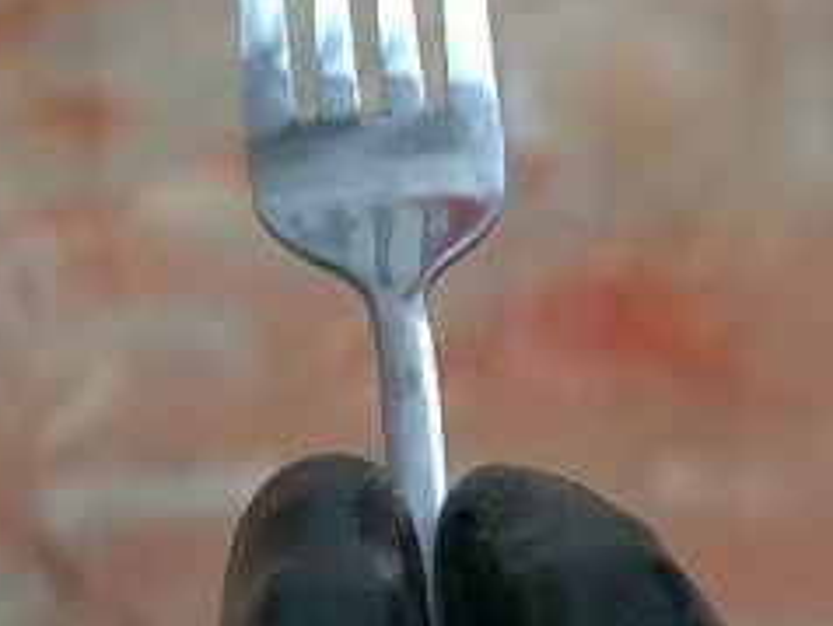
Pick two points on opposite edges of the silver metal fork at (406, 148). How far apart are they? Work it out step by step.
Real span ≈ 2.3 cm
Endpoints: (249, 167), (503, 138)
Apparent span = sqrt((503 - 249)^2 + (167 - 138)^2) = 256 px
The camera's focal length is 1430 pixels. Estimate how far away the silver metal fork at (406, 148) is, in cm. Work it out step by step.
Depth = focal length * real span / apparent span = 1430 * 2.3 / 256 = 12.8 cm
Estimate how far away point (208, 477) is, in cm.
20.1
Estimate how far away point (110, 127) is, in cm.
27.9
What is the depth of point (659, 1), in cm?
27.8
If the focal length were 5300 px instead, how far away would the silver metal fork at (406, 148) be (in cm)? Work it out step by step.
Depth = focal length * real span / apparent span = 5300 * 2.3 / 256 = 47.6 cm
